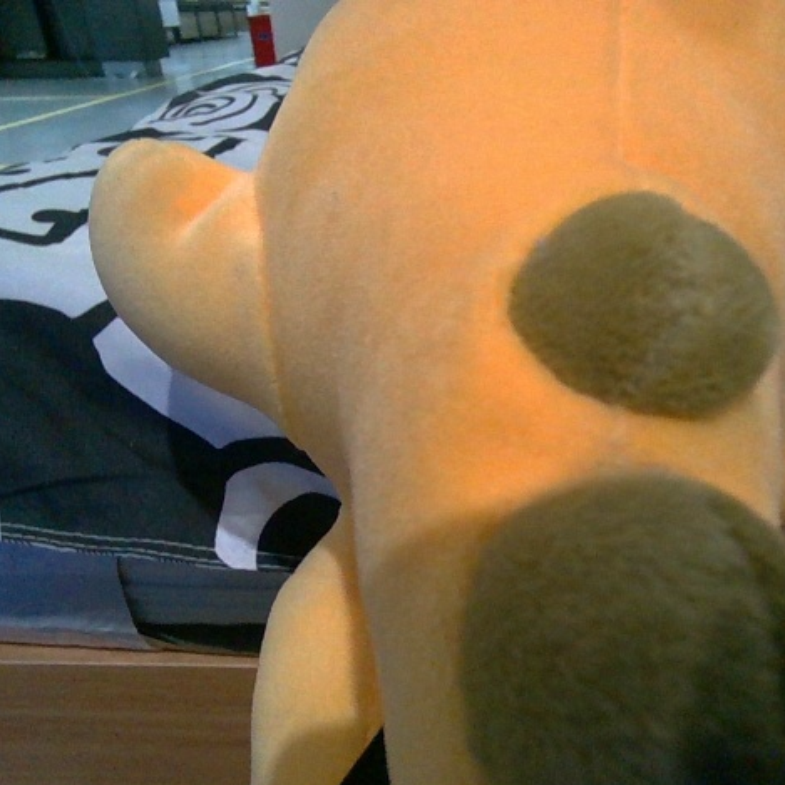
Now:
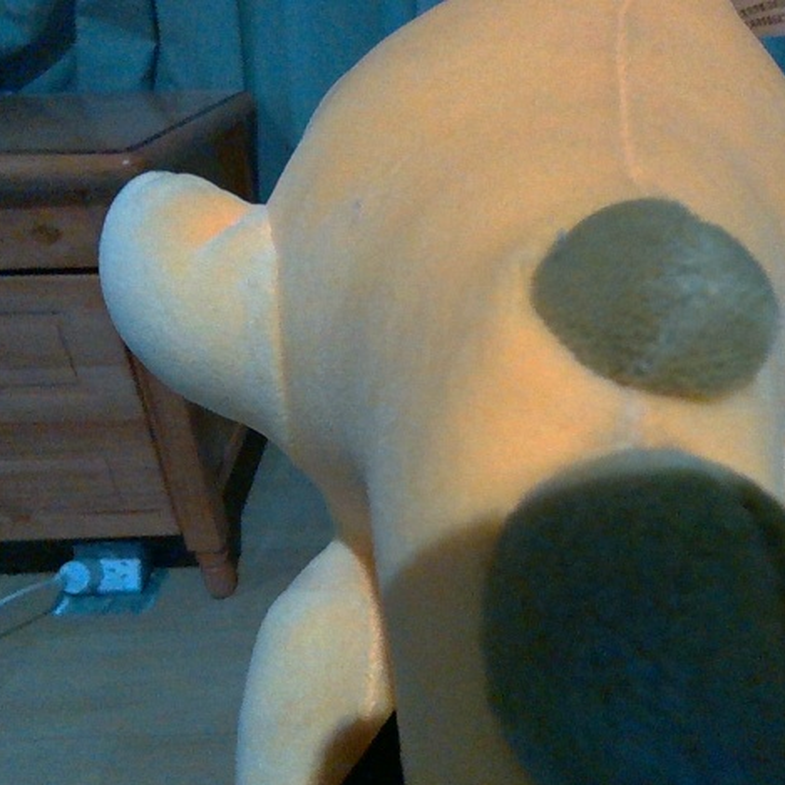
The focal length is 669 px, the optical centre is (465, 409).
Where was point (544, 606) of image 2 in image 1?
on the gripper
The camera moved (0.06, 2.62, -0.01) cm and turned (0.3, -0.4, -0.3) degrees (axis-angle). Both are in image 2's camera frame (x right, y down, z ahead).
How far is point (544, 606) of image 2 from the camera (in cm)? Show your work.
Same point in image 1: it moves with the camera, so can't triangulate
Depth ≈ 5.4 cm
